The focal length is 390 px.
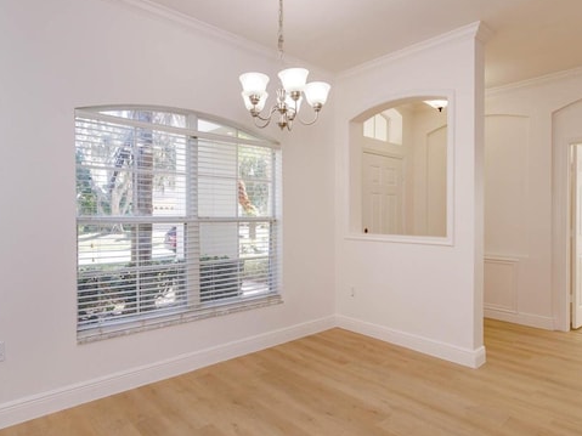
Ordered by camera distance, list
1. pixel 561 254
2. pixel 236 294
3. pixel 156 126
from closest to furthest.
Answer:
1. pixel 156 126
2. pixel 236 294
3. pixel 561 254

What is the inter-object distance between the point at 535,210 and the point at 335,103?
263 cm

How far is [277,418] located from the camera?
2453 mm

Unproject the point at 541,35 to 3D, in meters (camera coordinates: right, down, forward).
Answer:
(2.20, -1.60, 3.51)

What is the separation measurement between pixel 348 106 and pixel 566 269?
10.0ft

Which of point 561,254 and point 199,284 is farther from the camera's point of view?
point 561,254

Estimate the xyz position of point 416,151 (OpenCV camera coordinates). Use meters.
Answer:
(1.84, -0.98, 5.80)

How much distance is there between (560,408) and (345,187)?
8.84ft

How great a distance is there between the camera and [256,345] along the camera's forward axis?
3.65 m

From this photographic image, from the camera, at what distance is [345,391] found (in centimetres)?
283

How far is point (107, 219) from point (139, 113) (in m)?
0.85

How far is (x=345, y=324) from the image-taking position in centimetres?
435

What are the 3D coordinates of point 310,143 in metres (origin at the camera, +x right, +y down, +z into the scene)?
(0.20, -0.79, 4.18)

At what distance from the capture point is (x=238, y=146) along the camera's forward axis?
11.8 feet

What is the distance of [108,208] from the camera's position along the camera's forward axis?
2819 millimetres

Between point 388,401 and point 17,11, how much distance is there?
3498 mm

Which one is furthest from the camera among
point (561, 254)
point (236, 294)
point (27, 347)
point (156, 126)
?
point (561, 254)

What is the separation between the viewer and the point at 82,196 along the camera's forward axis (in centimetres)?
271

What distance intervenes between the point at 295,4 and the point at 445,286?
2.67 meters

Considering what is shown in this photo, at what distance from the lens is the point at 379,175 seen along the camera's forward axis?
5.32 meters

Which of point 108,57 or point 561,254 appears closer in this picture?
point 108,57

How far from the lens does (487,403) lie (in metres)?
2.65

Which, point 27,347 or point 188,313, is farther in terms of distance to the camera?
point 188,313
